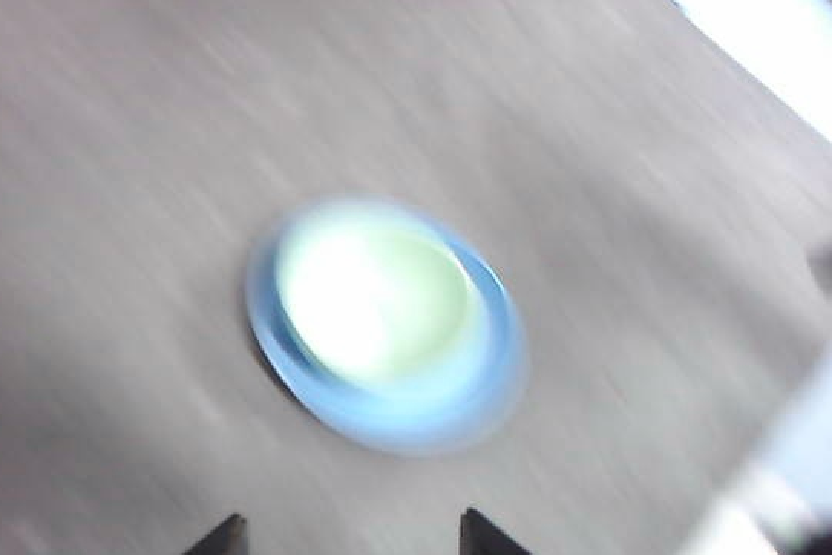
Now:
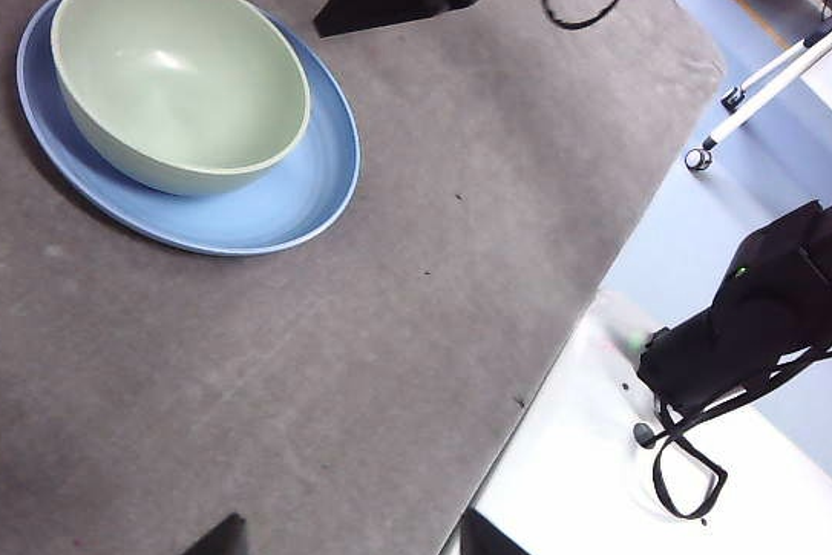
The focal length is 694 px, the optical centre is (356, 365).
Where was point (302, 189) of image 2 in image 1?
[467, 381]
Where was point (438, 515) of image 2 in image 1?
out of view
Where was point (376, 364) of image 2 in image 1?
hidden
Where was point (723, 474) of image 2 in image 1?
out of view
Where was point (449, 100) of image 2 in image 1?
[611, 291]
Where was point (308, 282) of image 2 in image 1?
[466, 466]
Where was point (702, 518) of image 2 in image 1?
out of view
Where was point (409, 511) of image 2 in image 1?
out of view
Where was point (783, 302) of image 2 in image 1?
out of view
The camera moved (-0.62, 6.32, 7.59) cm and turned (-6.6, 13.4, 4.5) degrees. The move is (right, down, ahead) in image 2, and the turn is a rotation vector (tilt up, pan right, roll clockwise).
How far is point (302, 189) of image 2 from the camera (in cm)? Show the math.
Match in image 1: (467, 381)
Lens distortion: small
With the camera's turn undone = (467, 381) rotated by (6.6, -13.4, -4.5) degrees = (302, 298)
Disparity in y = 298 - 189 = 109 px
Pixels from centre = 298 - 365 = -67 px
Depth = (focal length * move down - pixels from centre * move ahead) / disparity = (694 * 6.32 - (-67) * 7.59) / 109 = (4386.08 - (-508.53)) / 109 = 4894.61 / 109 = 44.9 cm
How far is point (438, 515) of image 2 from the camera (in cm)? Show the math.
Match in image 1: out of view, so can't triangulate
Depth ~ 40.0 cm
